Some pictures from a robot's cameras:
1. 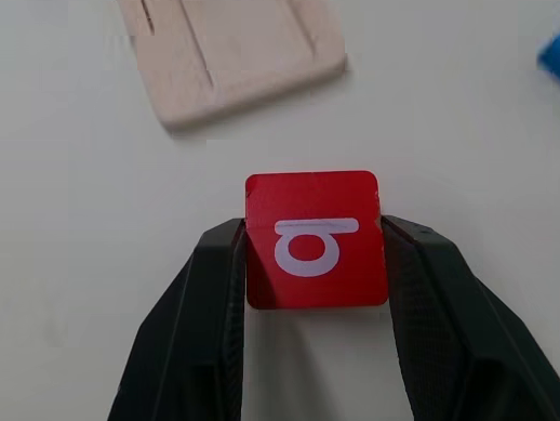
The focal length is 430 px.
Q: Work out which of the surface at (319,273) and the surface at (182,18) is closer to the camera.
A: It looks like the surface at (319,273) is nearer.
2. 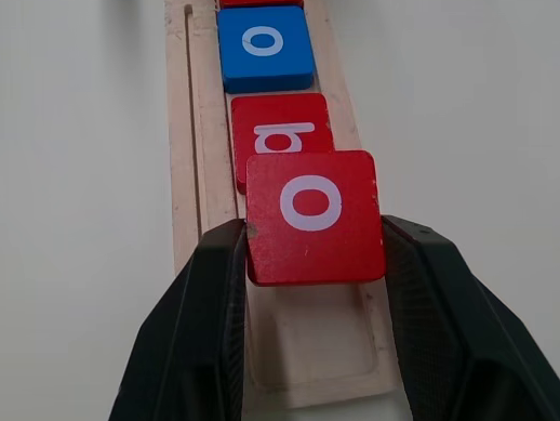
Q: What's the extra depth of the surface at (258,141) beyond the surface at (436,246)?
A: Depth difference is 1.6 inches.
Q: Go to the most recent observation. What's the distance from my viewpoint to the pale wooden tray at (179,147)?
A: Around 5.1 inches.
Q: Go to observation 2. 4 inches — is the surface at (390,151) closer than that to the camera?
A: No.
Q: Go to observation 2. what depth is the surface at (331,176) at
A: I'd say 3.9 inches.
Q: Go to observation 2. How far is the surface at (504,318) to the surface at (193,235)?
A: I'd say 3.2 inches.
